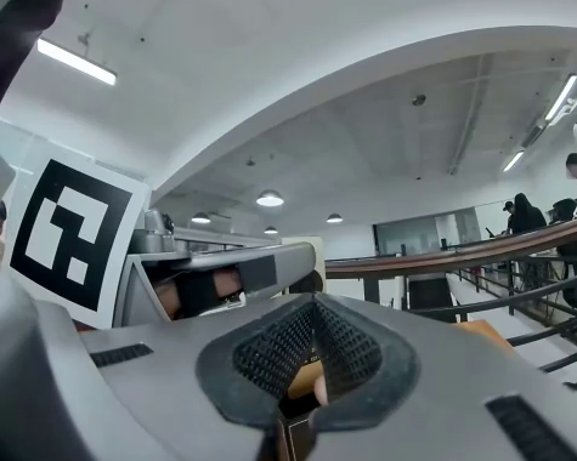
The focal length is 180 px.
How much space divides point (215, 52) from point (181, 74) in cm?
79.2

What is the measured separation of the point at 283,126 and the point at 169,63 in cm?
245.5

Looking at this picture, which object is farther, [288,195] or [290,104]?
[288,195]

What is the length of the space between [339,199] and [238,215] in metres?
4.36

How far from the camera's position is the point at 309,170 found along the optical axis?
5.22 m

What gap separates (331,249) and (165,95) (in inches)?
282.22

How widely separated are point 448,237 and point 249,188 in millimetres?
7523

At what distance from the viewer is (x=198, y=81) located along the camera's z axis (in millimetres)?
2402

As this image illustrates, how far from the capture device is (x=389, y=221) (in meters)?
6.23

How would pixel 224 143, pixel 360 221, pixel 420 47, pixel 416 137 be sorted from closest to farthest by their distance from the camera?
pixel 420 47 < pixel 224 143 < pixel 416 137 < pixel 360 221

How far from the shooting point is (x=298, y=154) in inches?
175.27

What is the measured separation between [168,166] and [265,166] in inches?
99.55

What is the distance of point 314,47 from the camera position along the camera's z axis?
134.2 cm

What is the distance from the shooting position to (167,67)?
6.838 feet

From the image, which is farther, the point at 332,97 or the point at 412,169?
the point at 412,169

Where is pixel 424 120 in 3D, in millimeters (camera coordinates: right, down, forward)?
(3137, -2464, 3048)

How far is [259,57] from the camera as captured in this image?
1917 millimetres

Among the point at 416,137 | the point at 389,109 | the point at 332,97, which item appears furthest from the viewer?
the point at 416,137

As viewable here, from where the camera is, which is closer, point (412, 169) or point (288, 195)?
point (412, 169)

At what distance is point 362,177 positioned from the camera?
571.8cm

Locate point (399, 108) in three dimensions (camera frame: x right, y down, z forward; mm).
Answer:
(2250, -2459, 2807)

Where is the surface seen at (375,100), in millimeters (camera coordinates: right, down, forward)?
(1637, -2454, 2673)

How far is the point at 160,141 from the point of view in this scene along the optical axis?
142.46 inches
